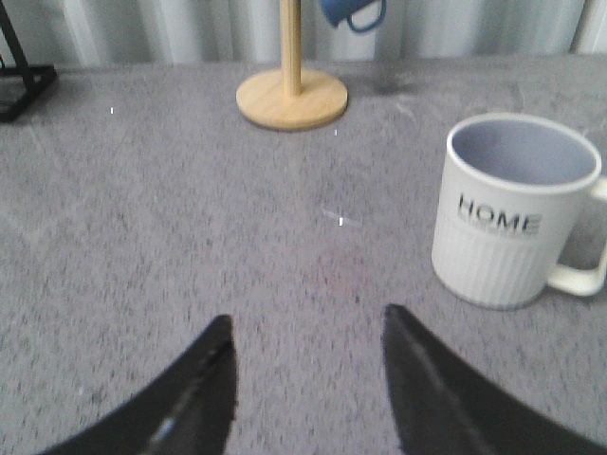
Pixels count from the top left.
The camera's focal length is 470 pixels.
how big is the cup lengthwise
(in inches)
4.9
